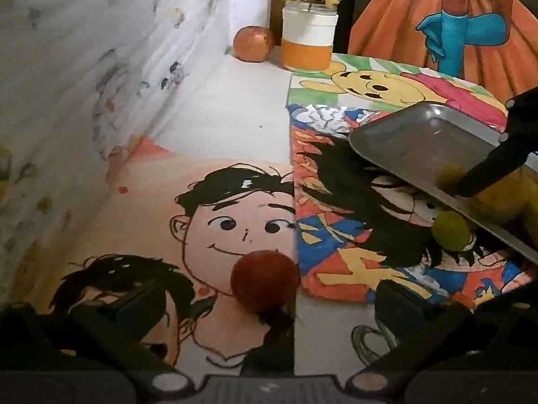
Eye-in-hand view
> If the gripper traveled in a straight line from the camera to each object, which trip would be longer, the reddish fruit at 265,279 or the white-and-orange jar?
The white-and-orange jar
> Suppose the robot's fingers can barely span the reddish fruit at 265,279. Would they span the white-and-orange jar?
No
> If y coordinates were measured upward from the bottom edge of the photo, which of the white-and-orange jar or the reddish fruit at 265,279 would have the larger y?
The white-and-orange jar
